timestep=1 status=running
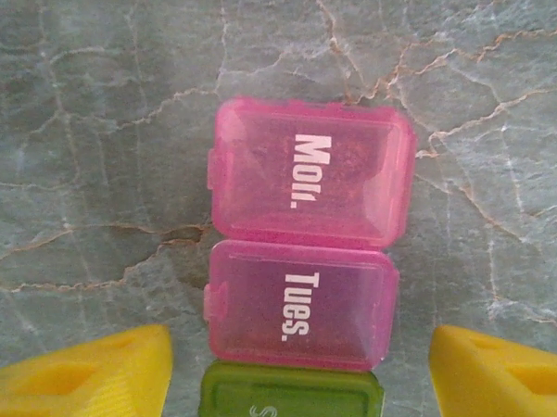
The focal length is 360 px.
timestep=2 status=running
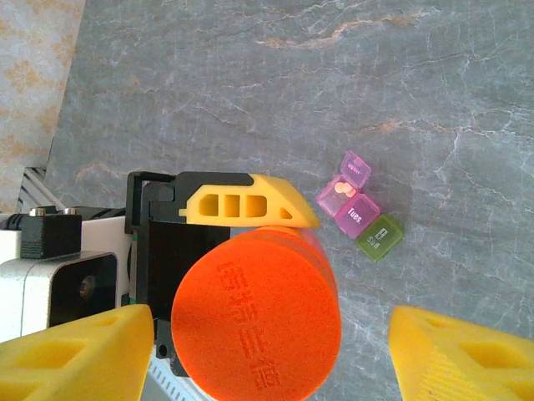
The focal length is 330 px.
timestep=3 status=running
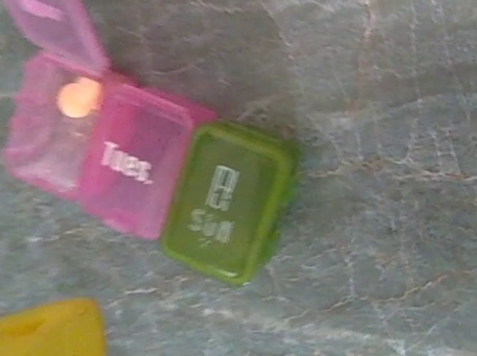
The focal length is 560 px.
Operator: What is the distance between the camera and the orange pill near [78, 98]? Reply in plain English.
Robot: The range from the camera to the orange pill near [78, 98] is 0.169 m.
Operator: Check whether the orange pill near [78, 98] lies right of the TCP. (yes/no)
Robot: No.
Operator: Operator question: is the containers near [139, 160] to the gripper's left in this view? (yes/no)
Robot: Yes.
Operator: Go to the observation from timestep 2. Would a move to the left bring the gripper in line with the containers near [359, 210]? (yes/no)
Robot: No.
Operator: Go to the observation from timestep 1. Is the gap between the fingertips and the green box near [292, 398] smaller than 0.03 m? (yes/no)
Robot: Yes.
